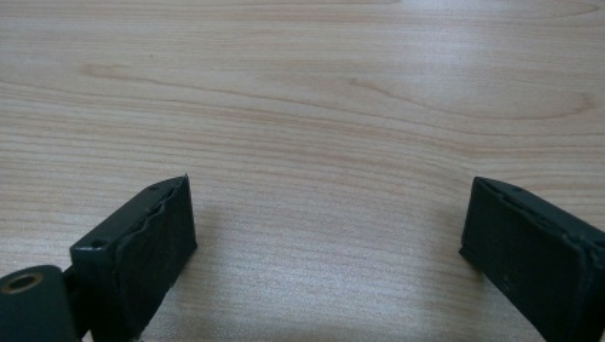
Tell me the distance from the viewpoint to the surface at (373, 54). I need it in centimeters.
Answer:
13.9
Measure the straight-line distance from the surface at (517, 242) to the surface at (164, 185). I need it in centimeters.
Answer:
8.3
Quick one: the surface at (94, 201) or the surface at (517, 242), which is farther out from the camera?
Answer:
surface at (94, 201)
How far back from the lens is the surface at (595, 167) (centimeters)?
Answer:
11.3
